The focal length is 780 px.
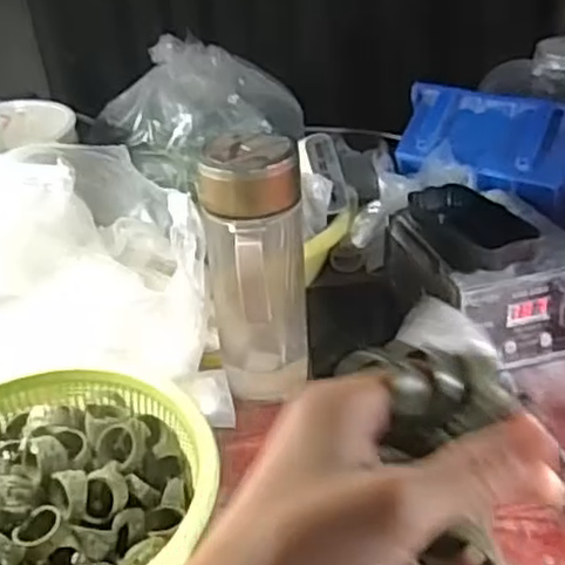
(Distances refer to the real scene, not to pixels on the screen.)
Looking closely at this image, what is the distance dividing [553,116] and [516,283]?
19.8 centimetres

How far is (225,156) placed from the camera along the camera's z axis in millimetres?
494

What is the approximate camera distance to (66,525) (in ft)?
1.323

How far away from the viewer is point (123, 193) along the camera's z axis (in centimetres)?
57.1

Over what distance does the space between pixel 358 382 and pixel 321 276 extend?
45.4cm

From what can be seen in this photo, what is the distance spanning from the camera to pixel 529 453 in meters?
0.233

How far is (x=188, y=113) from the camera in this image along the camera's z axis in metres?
0.657

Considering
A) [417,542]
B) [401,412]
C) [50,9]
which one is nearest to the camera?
[417,542]

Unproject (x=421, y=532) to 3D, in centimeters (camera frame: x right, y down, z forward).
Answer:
(3.8, 6.8, 21.6)

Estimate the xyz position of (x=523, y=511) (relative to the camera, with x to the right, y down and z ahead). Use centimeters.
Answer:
(15.0, 14.3, 49.8)

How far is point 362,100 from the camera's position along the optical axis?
1385 millimetres

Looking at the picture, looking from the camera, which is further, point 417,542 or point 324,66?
point 324,66

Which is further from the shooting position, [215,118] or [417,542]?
[215,118]

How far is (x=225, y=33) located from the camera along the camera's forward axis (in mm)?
1303

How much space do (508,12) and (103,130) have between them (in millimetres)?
893

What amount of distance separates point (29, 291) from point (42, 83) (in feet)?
2.580

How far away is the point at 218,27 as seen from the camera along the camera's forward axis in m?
1.296

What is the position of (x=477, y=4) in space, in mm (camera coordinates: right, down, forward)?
(329, -471, 1323)

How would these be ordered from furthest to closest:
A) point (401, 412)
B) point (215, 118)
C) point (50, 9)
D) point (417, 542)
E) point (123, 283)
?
point (50, 9)
point (215, 118)
point (123, 283)
point (401, 412)
point (417, 542)

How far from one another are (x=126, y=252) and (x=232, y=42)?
83.9 centimetres

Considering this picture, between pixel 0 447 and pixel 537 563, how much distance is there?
12.76 inches

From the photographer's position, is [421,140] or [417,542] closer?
[417,542]

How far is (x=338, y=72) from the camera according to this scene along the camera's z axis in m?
1.359
